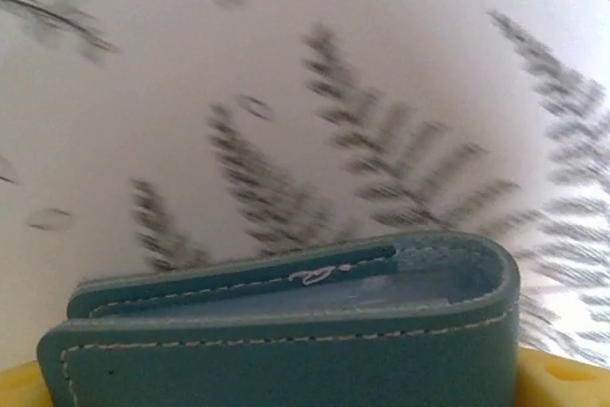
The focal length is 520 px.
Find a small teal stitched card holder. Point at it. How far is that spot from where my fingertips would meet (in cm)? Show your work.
Where the fingertips would meet: at (292, 373), depth ≈ 9.4 cm
Small teal stitched card holder: at (336, 375), depth ≈ 7.0 cm
Forward = object depth − fingertip depth = 7.0 − 9.4 = -2.4 cm
Right of the fingertips ≈ 0.5 cm
Down from the fingertips ≈ -0.9 cm
Distance = √(forward² + right² + down²) = √((-2.4)² + 0.5² + (-0.9)²) = 2.6 cm
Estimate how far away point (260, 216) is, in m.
0.090
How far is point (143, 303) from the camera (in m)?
0.090
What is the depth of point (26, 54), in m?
0.079
